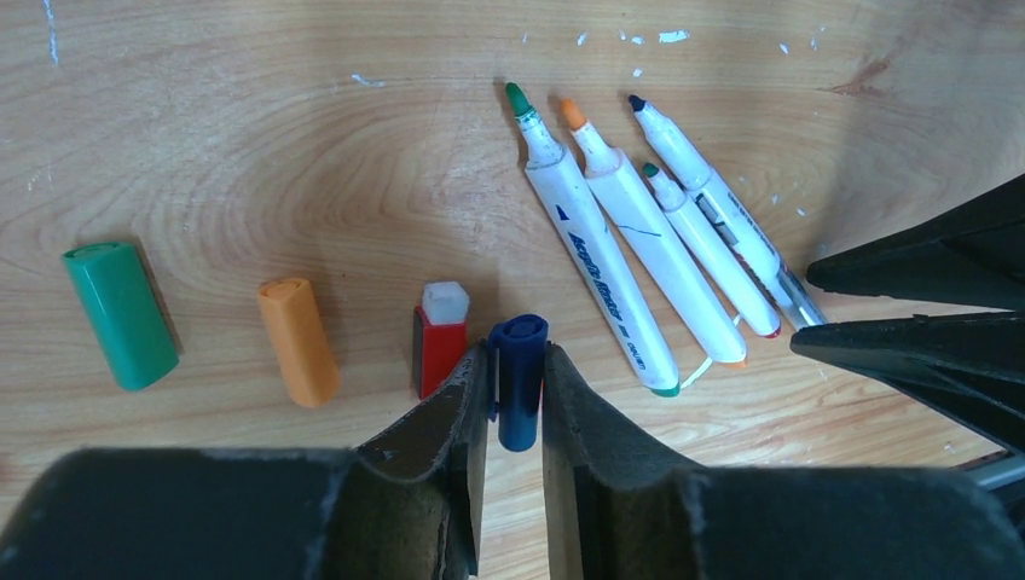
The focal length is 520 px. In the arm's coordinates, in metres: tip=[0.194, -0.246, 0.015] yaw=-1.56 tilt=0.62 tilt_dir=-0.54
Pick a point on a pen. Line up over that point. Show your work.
Pen: pixel (552, 172)
Where the gripper would land: (508, 345)
Gap right in the picture ≈ 0.007 m
Gap up in the picture ≈ 0.053 m
Picture right, in the arm's axes = (cos(yaw), sin(yaw)) = (cos(-1.56), sin(-1.56)) = (0.011, -1.000)
Picture up, in the arm's axes = (-sin(yaw), cos(yaw)) = (1.000, 0.011)
Move = gap right * picture right + gap up * picture up = 0.007 * (0.011, -1.000) + 0.053 * (1.000, 0.011) = (0.053, -0.006) m
Goal = tip + move = (0.194, -0.246) + (0.053, -0.006) = (0.247, -0.252) m
Length of the move = sqrt(0.053^2 + (-0.006)^2) = 0.053 m
Lined up already (within 0.02 m)? 0.053 >= 0.02, so no
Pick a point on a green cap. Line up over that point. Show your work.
Green cap: pixel (104, 265)
Where the gripper would land: (508, 345)
Gap right in the picture ≈ -0.090 m
Gap up in the picture ≈ 0.037 m
Picture right, in the arm's axes = (cos(yaw), sin(yaw)) = (cos(-1.56), sin(-1.56)) = (0.011, -1.000)
Picture up, in the arm's axes = (-sin(yaw), cos(yaw)) = (1.000, 0.011)
Move = gap right * picture right + gap up * picture up = -0.090 * (0.011, -1.000) + 0.037 * (1.000, 0.011) = (0.036, 0.090) m
Goal = tip + move = (0.194, -0.246) + (0.036, 0.090) = (0.230, -0.156) m
Length of the move = sqrt(0.036^2 + 0.090^2) = 0.097 m
Lined up already (within 0.02 m)? 0.097 >= 0.02, so no
